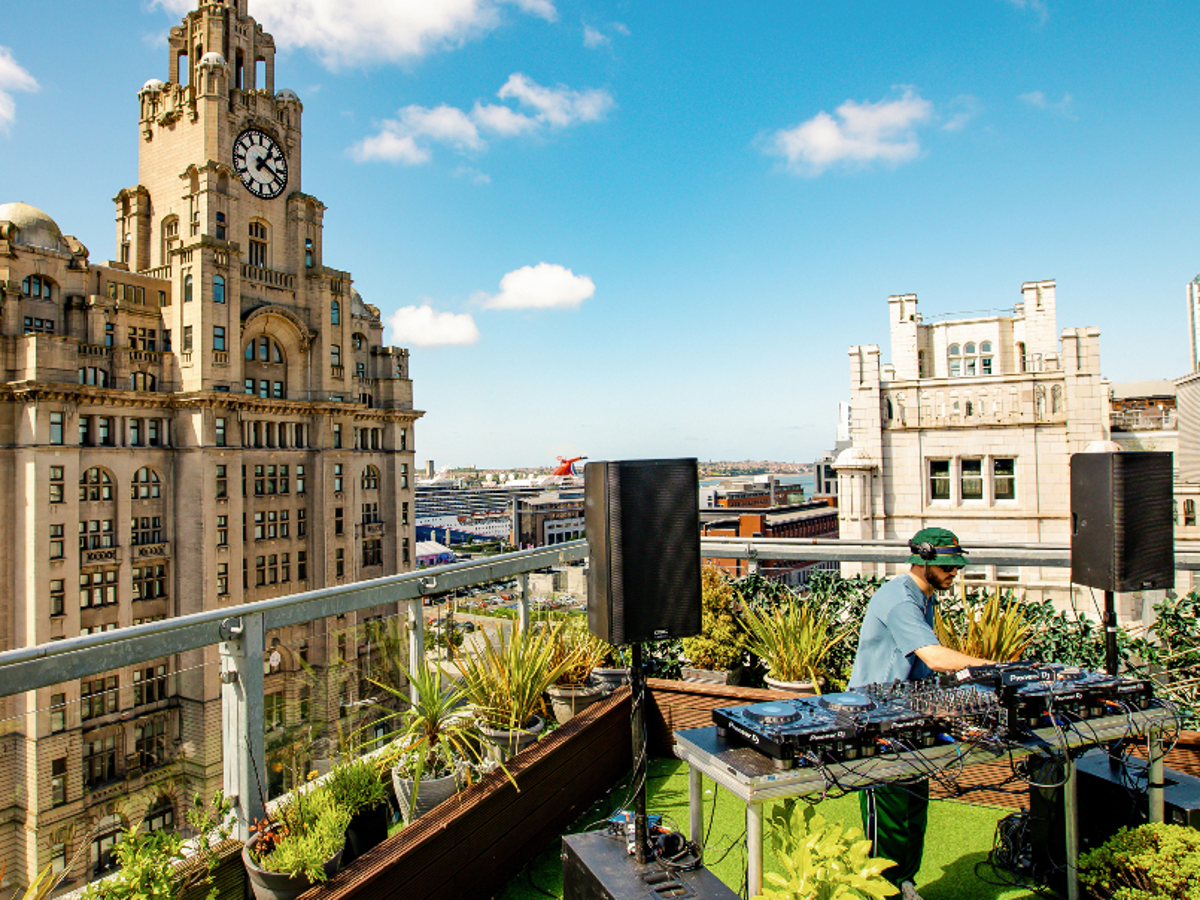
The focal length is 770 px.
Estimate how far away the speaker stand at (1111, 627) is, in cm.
337.3
